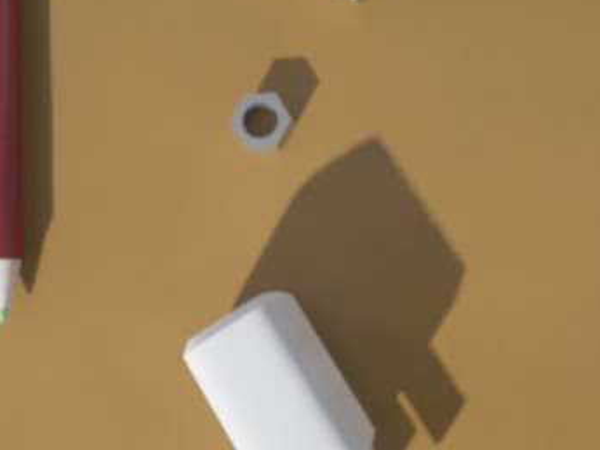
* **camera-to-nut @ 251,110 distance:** 15.8 centimeters
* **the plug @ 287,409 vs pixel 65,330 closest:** the plug @ 287,409
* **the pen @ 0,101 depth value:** 16.3 centimeters
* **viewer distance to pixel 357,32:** 15.9 centimeters
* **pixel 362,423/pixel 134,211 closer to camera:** pixel 362,423
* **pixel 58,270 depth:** 16.7 centimeters
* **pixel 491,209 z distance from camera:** 15.1 centimeters
